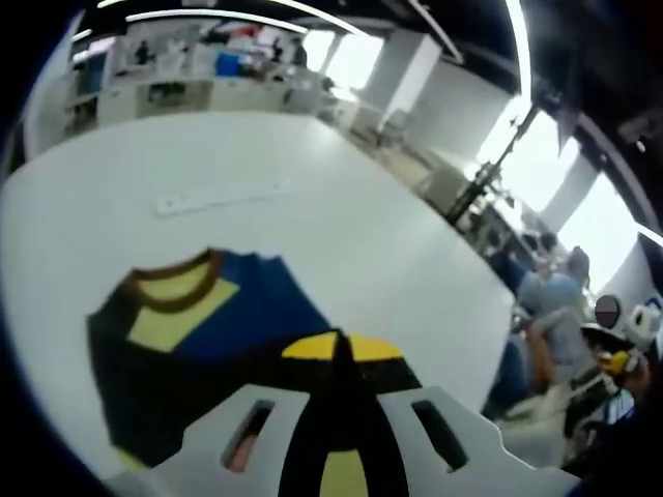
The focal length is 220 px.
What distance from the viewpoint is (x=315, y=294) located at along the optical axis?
0.307m

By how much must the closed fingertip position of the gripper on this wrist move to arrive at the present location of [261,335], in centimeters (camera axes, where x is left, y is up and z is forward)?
(8.8, -5.6, 10.4)

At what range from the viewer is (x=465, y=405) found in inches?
9.52

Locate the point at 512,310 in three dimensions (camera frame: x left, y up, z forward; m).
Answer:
(-0.505, -0.196, 0.480)

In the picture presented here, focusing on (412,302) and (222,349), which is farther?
(412,302)

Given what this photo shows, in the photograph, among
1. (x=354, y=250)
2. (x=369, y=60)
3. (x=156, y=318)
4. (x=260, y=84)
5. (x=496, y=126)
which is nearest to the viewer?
(x=156, y=318)

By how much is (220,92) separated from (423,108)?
4149 millimetres

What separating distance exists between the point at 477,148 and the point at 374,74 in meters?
2.607

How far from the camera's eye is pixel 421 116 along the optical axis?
4044 millimetres

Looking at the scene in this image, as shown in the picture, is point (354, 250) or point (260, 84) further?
point (260, 84)

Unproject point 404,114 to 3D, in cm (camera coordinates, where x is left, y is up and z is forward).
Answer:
(-116.5, 233.6, 339.0)

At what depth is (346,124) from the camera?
272.3 cm

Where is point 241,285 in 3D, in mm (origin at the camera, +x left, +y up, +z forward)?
(128, -54, 264)

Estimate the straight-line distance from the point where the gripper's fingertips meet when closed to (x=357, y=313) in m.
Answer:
0.196

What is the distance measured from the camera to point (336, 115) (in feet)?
6.958

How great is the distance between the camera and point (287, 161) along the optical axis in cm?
55.5

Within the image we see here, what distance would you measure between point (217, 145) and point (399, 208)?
537 millimetres

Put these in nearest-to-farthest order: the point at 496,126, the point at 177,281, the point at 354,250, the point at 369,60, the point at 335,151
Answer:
the point at 177,281 → the point at 354,250 → the point at 335,151 → the point at 496,126 → the point at 369,60

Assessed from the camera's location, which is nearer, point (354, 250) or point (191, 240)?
point (191, 240)

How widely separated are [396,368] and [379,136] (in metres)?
3.801

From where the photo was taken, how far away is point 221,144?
0.500m

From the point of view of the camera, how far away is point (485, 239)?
6.126ft

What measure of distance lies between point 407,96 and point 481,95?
164.4 centimetres

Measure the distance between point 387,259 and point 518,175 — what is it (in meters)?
4.175

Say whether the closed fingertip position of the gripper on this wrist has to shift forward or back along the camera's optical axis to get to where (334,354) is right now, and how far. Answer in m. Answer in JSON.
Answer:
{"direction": "back", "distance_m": 0.039}

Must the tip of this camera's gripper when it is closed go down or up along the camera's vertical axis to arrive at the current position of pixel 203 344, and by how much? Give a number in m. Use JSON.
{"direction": "down", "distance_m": 0.061}

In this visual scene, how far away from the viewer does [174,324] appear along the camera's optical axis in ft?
0.616
